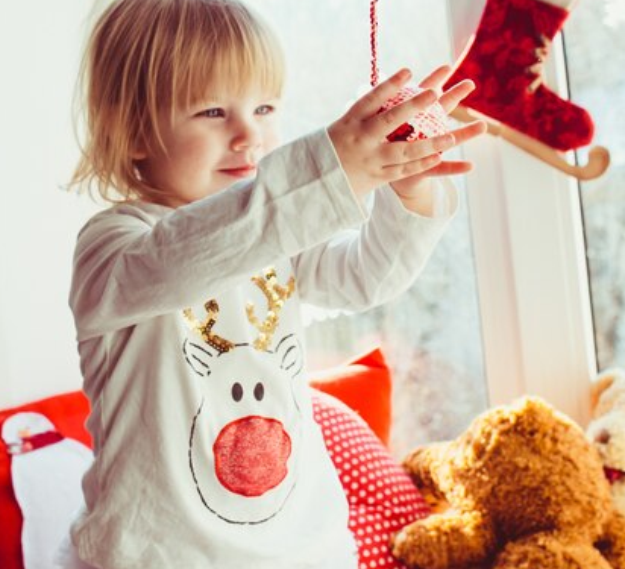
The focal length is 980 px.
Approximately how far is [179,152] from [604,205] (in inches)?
28.6

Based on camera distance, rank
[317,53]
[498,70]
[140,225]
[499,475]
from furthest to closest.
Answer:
[317,53] → [498,70] → [499,475] → [140,225]

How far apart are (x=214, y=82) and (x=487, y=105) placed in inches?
21.5

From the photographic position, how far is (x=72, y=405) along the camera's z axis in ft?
4.83

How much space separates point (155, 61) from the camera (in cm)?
97

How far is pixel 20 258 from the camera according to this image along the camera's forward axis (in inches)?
60.5

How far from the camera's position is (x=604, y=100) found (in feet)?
4.69

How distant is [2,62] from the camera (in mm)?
1545

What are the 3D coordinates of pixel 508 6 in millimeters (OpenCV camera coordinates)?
(273, -386, 1375)

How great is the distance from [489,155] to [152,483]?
2.65ft

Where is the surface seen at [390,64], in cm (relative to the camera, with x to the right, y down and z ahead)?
(13, -35, 158)

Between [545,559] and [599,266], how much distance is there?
1.73ft

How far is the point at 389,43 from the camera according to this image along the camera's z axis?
62.3 inches

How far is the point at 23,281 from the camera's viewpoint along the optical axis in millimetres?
1537

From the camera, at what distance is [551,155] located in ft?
4.62

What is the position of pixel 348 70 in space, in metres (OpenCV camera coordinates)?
(0.06, -0.35, 1.62)

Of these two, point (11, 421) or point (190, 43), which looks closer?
point (190, 43)

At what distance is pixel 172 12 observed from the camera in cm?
99

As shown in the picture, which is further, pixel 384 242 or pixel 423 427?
pixel 423 427

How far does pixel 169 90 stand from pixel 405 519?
62 centimetres

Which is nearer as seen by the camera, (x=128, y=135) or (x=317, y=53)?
(x=128, y=135)

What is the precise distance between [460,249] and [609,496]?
50 centimetres

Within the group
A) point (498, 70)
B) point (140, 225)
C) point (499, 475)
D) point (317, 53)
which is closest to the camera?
point (140, 225)
